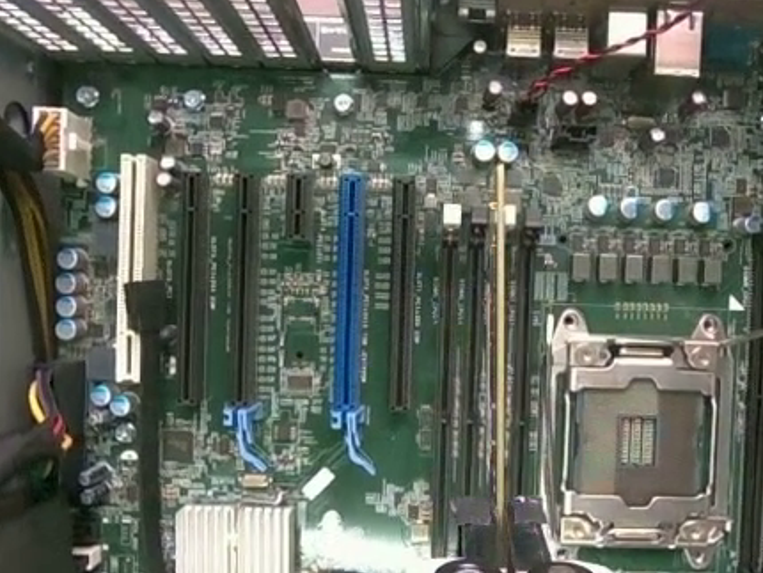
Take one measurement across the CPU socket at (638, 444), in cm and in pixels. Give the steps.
Real size ≈ 8.3 cm
Edges: (636, 547), (641, 338)
Size in the image = √((641 - 636)² + (547 - 338)²) = 209 px
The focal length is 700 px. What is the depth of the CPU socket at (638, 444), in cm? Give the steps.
Distance from the camera = focal length · real size / size in the image = 700 · 8.3 / 209 = 27.8 cm
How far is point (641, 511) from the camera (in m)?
0.28
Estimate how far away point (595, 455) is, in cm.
27.7
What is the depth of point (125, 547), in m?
0.28
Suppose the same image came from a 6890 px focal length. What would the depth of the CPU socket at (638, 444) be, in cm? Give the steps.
Distance from the camera = focal length · real size / size in the image = 6890 · 8.3 / 209 = 273.6 cm
